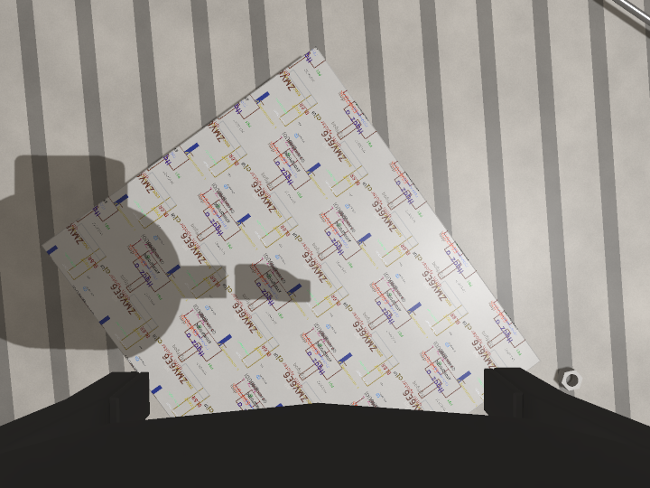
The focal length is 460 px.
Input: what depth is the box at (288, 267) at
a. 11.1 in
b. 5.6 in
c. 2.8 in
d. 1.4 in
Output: a
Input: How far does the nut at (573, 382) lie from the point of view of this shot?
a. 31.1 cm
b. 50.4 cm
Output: a
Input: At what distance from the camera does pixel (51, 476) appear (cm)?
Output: 1.2 cm
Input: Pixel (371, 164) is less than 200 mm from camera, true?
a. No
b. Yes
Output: a
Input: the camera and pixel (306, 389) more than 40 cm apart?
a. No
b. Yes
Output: a
